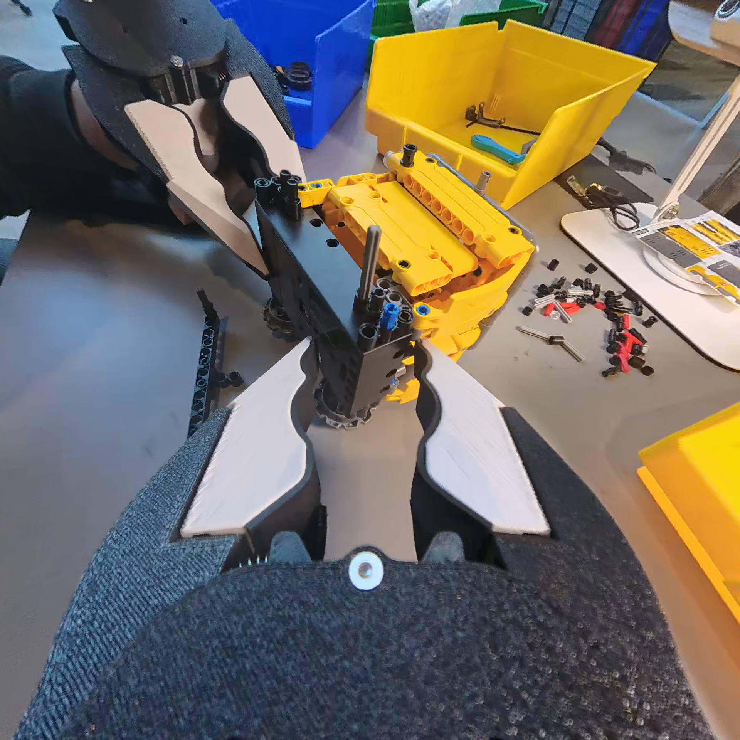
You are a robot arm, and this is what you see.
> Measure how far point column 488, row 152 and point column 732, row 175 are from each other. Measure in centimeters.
233.9
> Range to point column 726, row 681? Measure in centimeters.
14.6
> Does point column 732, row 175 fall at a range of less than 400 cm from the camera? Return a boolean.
true
